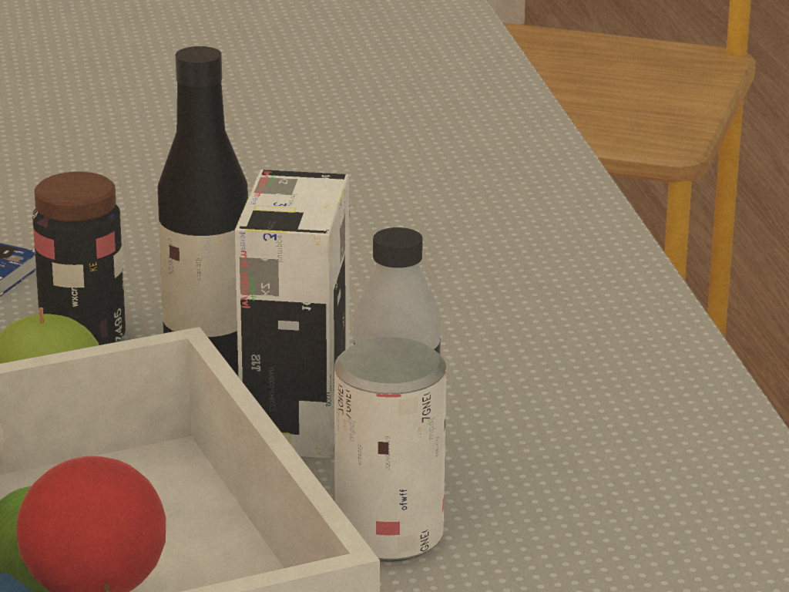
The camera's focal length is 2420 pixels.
From the lens, point x=696, y=489 is about 1.5 m away.
The distance from the camera to the jar near x=80, y=252 is 1.6 m.
Point x=314, y=566 is at a depth of 1.3 m.
Along the camera's viewing axis, the bottle near x=200, y=208 is 1.6 m out.
